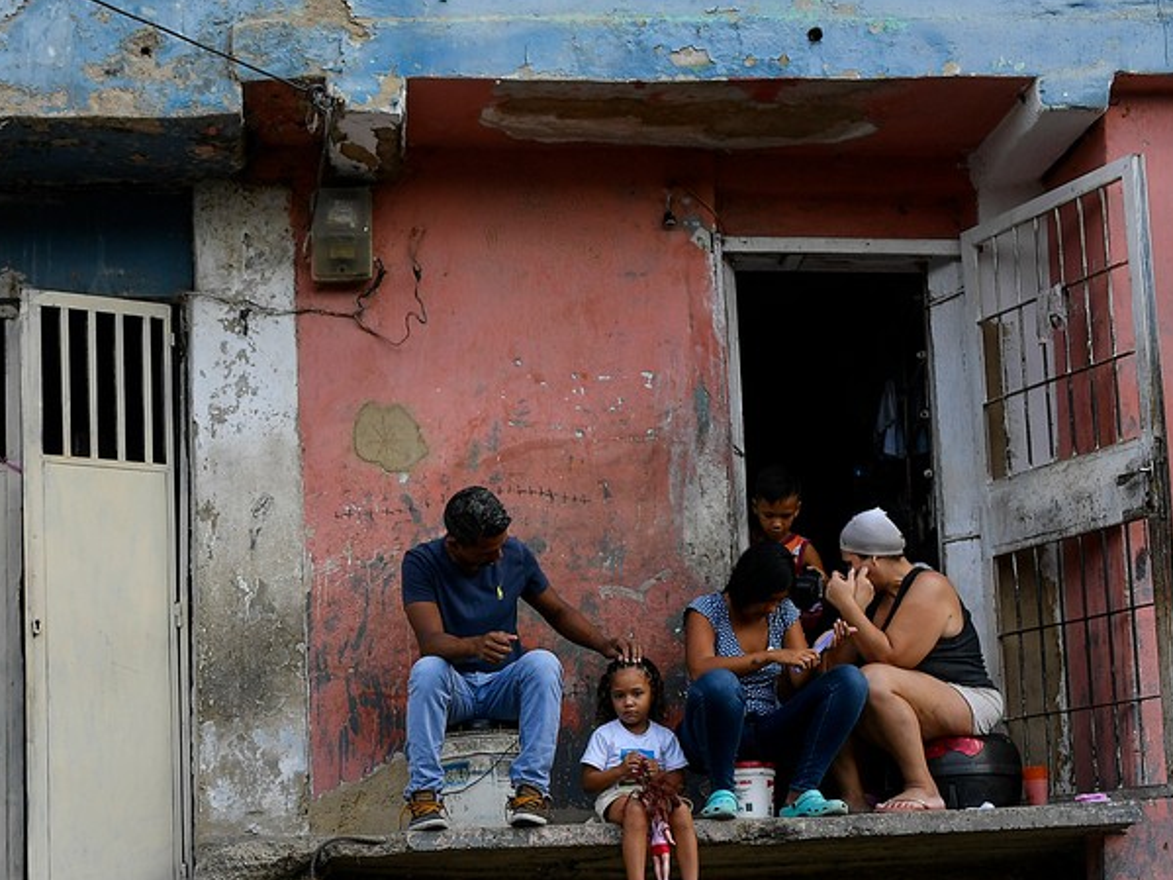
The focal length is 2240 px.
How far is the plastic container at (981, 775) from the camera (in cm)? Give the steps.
Edges: (928, 768), (1022, 768)
Actual size ≈ 33.4 cm
Size in the image = 1022 - 928 = 94 px
Distance = focal length * actual size / size in the image = 2240 * 33.4 / 94 = 795.9 cm
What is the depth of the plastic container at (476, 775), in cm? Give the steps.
Edges: (480, 723), (480, 828)
Actual size ≈ 36.0 cm
Size in the image = 828 - 723 = 105 px
Distance = focal length * actual size / size in the image = 2240 * 36.0 / 105 = 768.0 cm
